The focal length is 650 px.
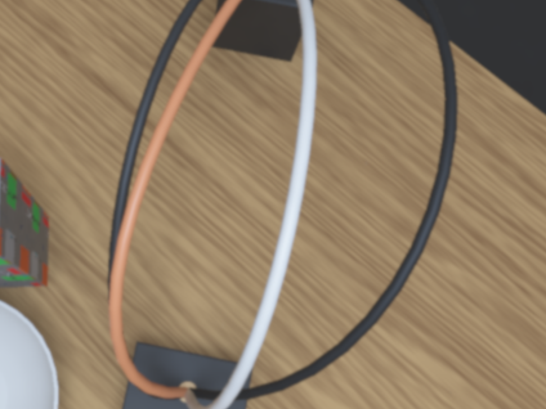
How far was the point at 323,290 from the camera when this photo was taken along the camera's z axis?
687mm

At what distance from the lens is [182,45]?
0.728 meters

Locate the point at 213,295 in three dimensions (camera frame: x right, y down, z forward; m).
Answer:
(-0.062, 0.093, 0.668)

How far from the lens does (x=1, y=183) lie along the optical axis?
465 mm

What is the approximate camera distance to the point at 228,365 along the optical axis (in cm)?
62.6

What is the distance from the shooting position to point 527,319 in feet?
2.339

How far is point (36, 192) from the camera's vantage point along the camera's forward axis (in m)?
0.664

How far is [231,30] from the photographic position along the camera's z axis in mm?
689

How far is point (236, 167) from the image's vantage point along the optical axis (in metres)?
0.704

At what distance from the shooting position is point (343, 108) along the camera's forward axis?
0.739 metres

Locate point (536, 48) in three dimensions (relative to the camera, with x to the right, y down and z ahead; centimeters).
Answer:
(57.6, -34.8, 152.3)

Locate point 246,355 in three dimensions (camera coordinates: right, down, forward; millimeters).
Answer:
(-18, 99, 432)
